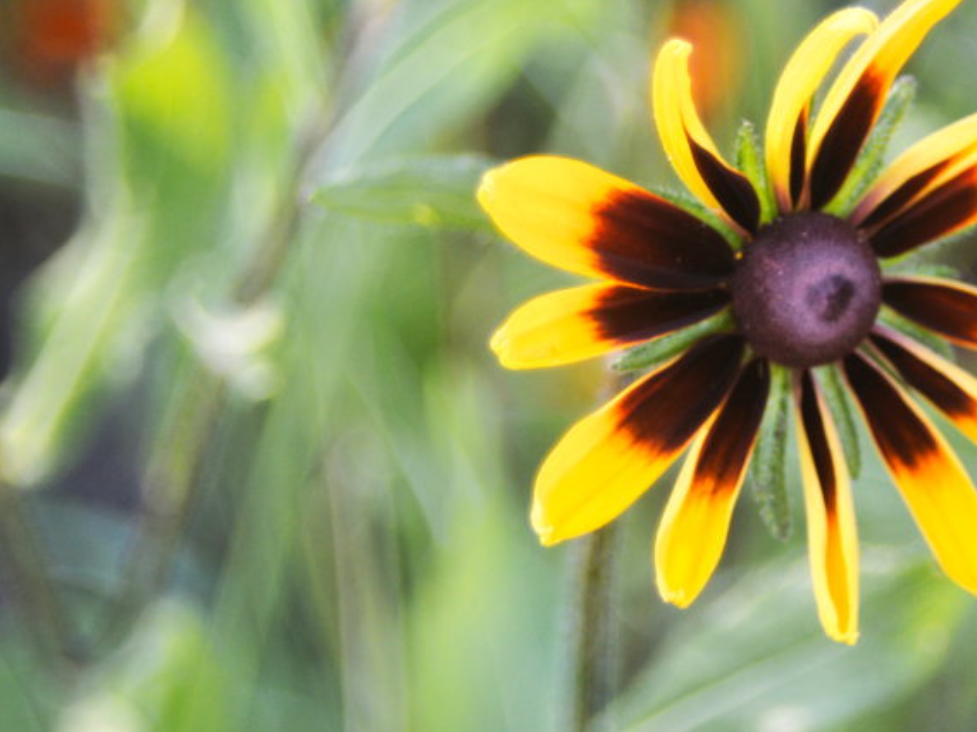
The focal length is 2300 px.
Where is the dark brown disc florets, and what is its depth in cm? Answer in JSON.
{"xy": [805, 290], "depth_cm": 21.5}
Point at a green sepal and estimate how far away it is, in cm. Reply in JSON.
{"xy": [774, 459], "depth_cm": 21.7}
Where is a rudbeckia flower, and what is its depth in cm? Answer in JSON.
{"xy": [805, 309], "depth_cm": 21.6}
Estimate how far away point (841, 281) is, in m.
0.22
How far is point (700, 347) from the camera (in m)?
0.22
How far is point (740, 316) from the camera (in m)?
0.22
